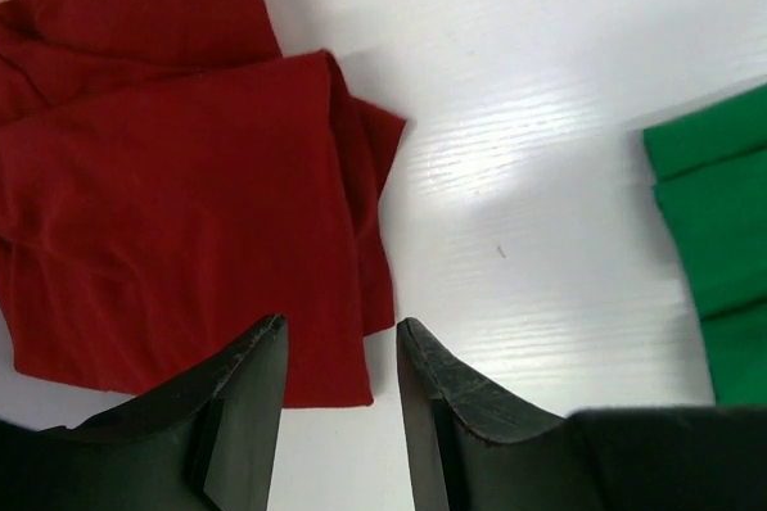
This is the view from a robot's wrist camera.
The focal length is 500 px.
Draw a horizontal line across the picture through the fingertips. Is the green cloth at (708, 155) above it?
yes
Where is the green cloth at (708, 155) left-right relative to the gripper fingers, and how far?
0.138 m to the right
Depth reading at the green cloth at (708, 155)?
0.188 m
